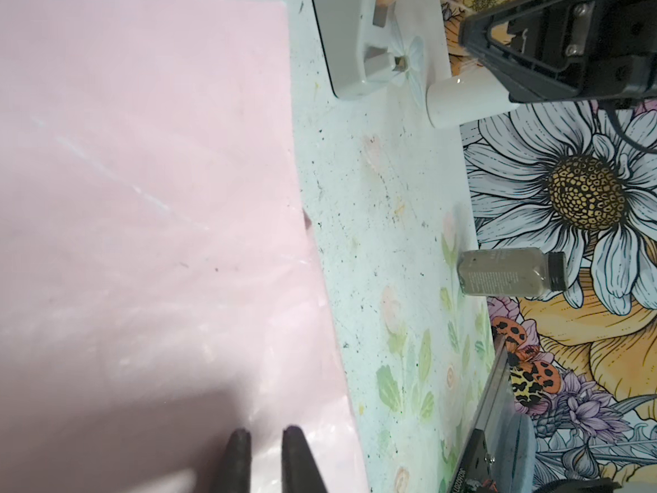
Operator: how far away is pixel 195,415 from pixel 73,308
Measure in mm. A rough figure will do.
Robot: 37
Operator: how far away is pixel 31,354 from pixel 274,134
Measure in mm. A rough figure will do.
Robot: 70
Operator: how far away is pixel 590,35 from pixel 466,391
Measure in mm. A rough figure will do.
Robot: 382
Operator: Camera-to-pixel 154,403 range, in mm? A rough figure will do.
Robot: 74
Operator: How far is pixel 466,391 from me, looking through this camera, in mm? A rough figure will do.
Robot: 507
Operator: Ranking pixel 31,354 and pixel 590,35 by distance from the camera, which comes out farther?
Robot: pixel 590,35
Operator: How far does the camera sit from pixel 73,308, in mm? A rough figure will do.
Robot: 60
Operator: Has pixel 274,134 got more than 40 mm of space between it and the camera? Answer yes or no.
Robot: Yes
